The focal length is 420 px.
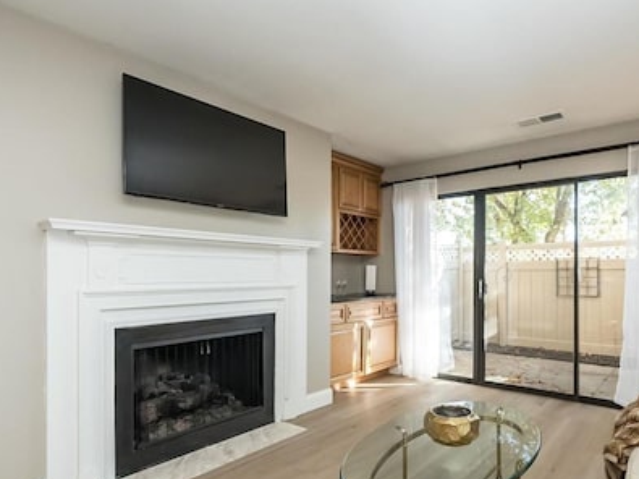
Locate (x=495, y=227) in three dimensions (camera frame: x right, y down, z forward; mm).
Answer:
(1865, -123, 4200)

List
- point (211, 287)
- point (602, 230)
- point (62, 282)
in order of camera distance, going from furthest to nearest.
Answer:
point (602, 230) > point (211, 287) > point (62, 282)

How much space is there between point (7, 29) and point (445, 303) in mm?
4012

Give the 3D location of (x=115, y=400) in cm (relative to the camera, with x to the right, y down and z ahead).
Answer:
(-113, 92, 248)

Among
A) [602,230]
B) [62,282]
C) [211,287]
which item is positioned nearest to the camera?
[62,282]

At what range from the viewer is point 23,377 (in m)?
2.25

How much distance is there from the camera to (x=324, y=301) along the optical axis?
12.5ft

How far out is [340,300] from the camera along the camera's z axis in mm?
4448

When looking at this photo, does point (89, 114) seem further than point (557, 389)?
No

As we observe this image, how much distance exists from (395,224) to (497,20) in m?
2.86

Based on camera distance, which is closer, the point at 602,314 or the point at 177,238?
the point at 177,238

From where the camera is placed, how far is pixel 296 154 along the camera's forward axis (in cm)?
368

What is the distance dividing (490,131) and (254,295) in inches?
100

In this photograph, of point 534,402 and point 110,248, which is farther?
point 534,402

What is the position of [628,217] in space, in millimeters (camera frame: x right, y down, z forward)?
(2626, -189, 3248)

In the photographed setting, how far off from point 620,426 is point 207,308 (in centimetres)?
258

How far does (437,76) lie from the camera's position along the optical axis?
2.78 m

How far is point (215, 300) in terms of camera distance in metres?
3.00

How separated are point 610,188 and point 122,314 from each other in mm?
3938

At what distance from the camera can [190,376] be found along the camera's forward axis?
3.01 m

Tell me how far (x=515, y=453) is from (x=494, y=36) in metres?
2.13

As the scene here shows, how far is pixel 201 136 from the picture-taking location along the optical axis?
9.78 ft

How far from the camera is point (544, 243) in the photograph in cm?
383
